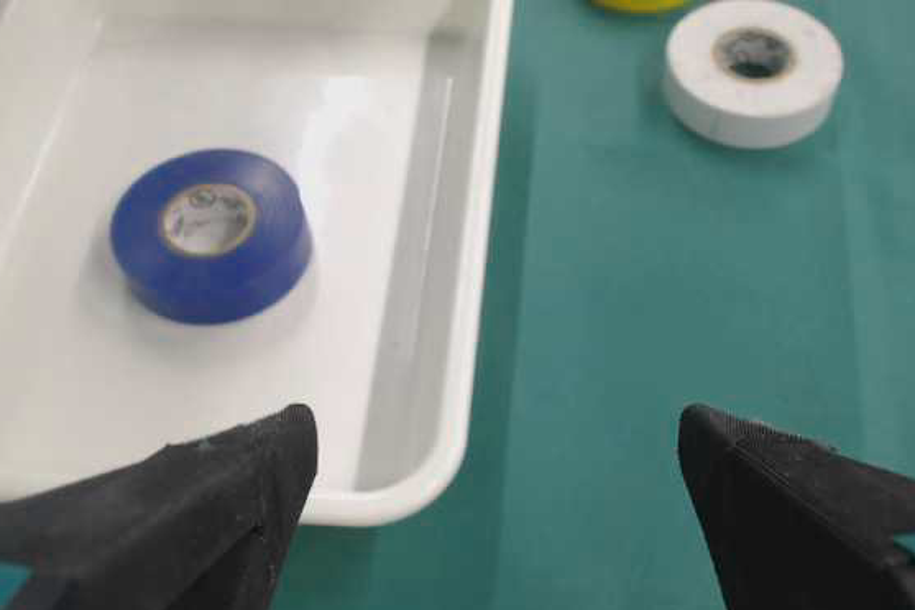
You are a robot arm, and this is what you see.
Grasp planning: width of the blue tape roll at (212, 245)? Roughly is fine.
73 mm
